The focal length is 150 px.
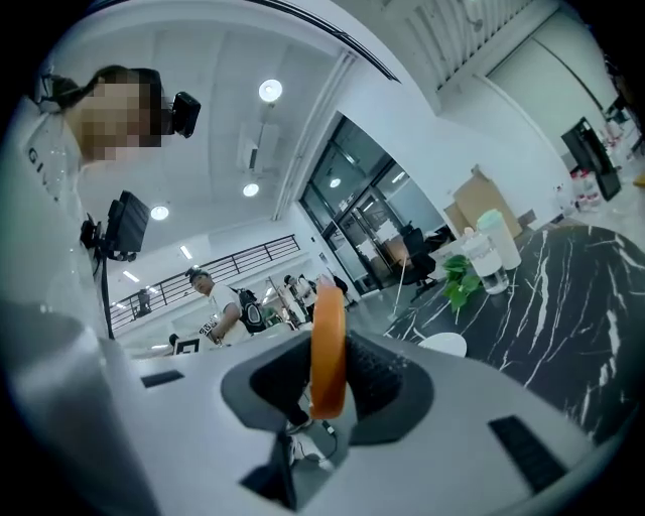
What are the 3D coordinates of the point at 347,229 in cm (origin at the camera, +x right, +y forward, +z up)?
(64.2, 472.5, 84.9)

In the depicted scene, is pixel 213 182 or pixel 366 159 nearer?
pixel 366 159

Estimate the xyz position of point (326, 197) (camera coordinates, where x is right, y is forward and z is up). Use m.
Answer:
(-0.028, 4.940, 2.000)

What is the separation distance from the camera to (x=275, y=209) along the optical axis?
578.1 cm

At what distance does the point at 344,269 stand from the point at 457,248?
356.3cm

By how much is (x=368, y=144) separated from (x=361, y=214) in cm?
185.0

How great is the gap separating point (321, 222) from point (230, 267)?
3.621 metres

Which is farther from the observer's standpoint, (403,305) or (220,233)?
(220,233)

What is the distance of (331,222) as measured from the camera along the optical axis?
4948mm

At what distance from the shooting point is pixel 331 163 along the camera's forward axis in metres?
4.287

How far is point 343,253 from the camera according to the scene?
16.726 ft

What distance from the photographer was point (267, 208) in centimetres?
610.9

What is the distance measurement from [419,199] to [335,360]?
12.207 ft

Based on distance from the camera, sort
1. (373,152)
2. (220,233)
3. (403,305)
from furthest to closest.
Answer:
(220,233) > (373,152) > (403,305)

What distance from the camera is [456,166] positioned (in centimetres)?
190.7

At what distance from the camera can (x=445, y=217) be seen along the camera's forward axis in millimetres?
2380

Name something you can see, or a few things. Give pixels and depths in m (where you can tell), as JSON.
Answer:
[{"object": "bread", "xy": [328, 343]}, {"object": "plate", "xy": [442, 345], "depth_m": 0.289}]

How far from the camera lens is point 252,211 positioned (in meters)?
5.795
